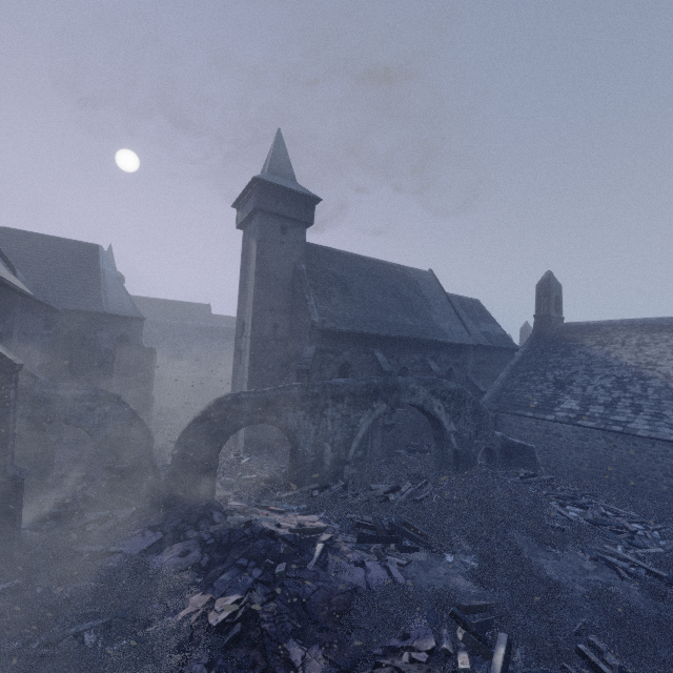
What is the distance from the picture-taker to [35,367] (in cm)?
1603

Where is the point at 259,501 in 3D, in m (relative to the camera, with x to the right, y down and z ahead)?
(-2.91, 6.20, 12.69)

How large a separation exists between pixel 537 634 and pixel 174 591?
7562 millimetres

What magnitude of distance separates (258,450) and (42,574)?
11.0 meters

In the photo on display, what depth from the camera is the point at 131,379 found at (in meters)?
21.9

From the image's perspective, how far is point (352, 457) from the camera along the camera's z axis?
14242 millimetres

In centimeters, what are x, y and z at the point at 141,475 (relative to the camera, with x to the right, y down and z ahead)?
(-677, 484, 1168)

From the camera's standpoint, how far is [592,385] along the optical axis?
1909 cm

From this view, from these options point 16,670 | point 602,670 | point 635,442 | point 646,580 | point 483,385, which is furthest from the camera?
point 483,385

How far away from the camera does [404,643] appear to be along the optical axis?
240 inches

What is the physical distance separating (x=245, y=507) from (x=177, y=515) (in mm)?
2540

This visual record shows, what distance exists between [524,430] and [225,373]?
29533mm

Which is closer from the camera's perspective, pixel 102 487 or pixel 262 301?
pixel 102 487

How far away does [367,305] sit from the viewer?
21297mm

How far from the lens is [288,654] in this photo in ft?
18.4

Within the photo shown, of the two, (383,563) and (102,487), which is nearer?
(383,563)

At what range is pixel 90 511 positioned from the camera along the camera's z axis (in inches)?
401

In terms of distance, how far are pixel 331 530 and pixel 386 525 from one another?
1.77m

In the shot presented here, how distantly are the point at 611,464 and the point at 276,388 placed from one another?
16.8m

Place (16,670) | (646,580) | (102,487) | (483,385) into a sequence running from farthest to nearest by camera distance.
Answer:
(483,385), (102,487), (646,580), (16,670)

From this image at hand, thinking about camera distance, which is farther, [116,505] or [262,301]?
[262,301]

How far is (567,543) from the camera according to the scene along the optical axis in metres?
10.8

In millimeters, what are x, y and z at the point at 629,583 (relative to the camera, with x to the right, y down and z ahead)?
(7500, 6315, 8617)
